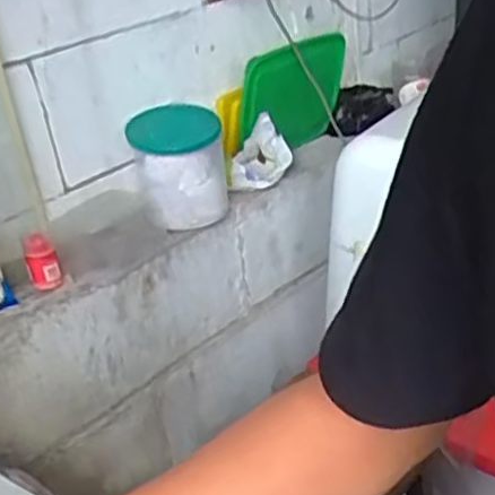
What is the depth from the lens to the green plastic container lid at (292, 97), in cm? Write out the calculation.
Opposite edges: (298, 41), (298, 148)
True span across the line of sight ≈ 19.7 cm
Apparent span = 148 - 41 = 107 px
Focal length ≈ 760 px
Distance from the camera = focal length × true span / apparent span = 760 × 19.7 / 107 = 139.9 cm
